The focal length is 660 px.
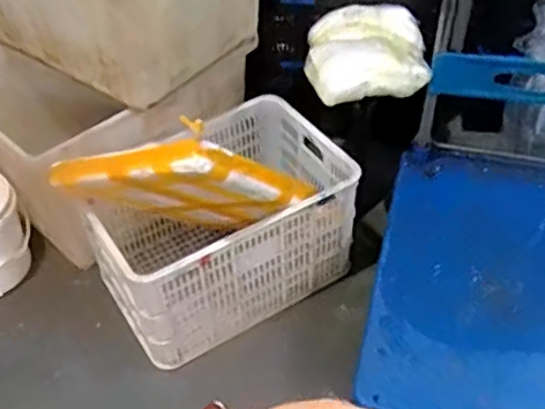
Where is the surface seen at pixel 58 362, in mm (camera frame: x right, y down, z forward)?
(-558, 411, 1706)

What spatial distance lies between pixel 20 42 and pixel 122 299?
2.388 ft

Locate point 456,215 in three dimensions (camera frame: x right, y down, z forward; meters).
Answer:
(0.470, 0.028, 1.680)

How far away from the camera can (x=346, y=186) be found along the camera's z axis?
153.3 centimetres

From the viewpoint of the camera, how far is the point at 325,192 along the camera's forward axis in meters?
1.500

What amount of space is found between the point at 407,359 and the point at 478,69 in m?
0.740

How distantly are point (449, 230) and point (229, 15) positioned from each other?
768 millimetres

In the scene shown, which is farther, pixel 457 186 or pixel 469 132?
pixel 469 132

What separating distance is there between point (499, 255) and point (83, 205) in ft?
3.362

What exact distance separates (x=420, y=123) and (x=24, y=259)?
111.7 centimetres

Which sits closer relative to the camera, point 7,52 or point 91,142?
point 91,142

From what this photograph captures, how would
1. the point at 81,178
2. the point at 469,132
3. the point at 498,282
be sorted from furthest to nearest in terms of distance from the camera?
the point at 469,132 > the point at 498,282 > the point at 81,178

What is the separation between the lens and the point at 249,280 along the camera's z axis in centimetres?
156.4

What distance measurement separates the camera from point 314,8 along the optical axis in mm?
1839

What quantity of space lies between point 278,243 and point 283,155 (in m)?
0.416

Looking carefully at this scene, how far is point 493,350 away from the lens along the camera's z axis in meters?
1.416

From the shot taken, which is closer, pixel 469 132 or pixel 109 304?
pixel 109 304

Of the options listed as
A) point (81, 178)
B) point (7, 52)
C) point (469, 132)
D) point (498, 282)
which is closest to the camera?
point (81, 178)

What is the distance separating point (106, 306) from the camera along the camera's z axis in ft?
5.531

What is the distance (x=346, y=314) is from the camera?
181.1cm

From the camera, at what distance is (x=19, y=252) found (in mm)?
1723

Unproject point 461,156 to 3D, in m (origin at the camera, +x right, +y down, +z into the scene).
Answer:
(0.513, -0.130, 1.787)

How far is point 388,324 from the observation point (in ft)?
4.710
